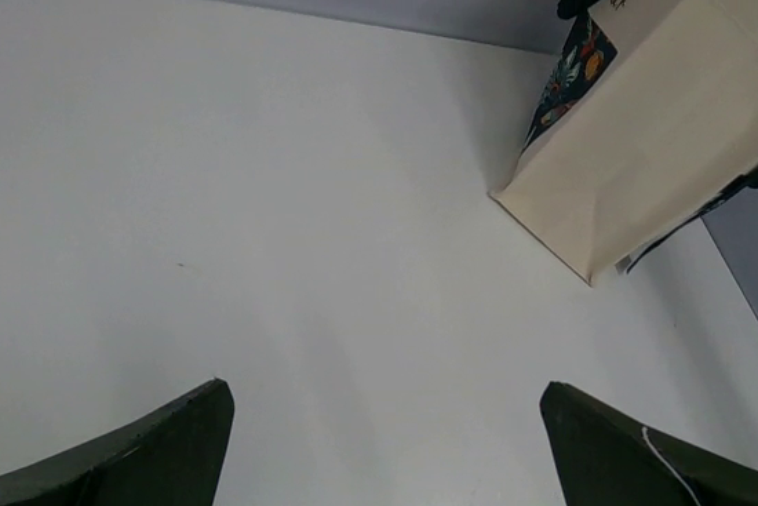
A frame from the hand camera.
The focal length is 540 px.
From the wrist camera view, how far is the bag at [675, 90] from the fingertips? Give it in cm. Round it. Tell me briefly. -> The Euclidean distance from the gripper fingertips to the bag at [675, 90] is 43 cm.
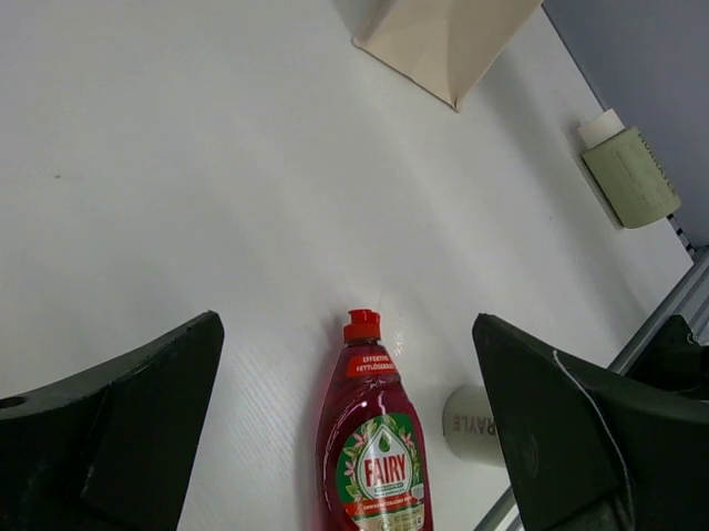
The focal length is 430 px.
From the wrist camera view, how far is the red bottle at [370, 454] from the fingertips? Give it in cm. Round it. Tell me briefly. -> The Euclidean distance from the gripper fingertips to the red bottle at [370, 454] is 20 cm.
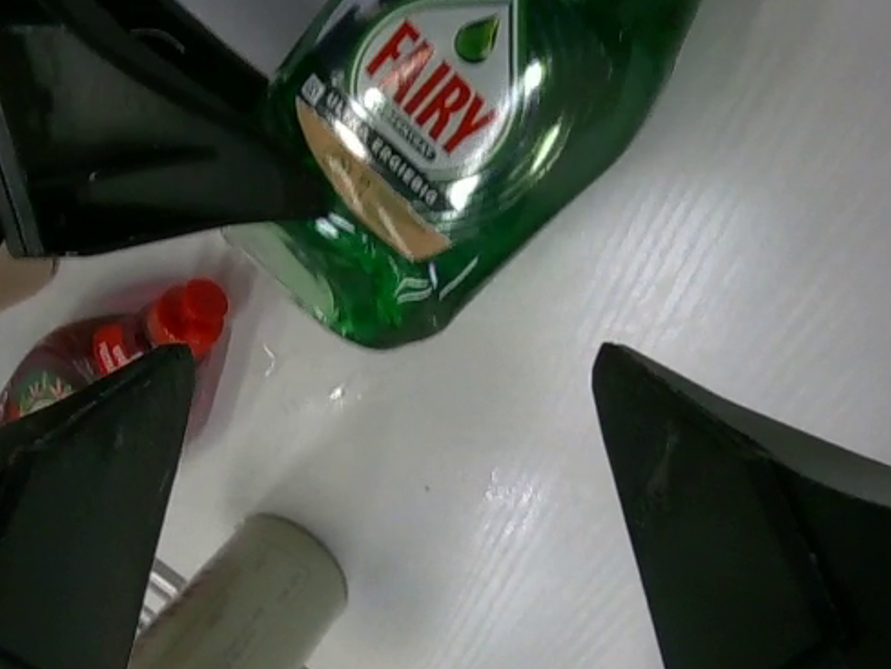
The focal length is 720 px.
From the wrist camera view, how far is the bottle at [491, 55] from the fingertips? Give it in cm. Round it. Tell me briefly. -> The Euclidean distance from the gripper fingertips to the bottle at [491, 55] is 8 cm.
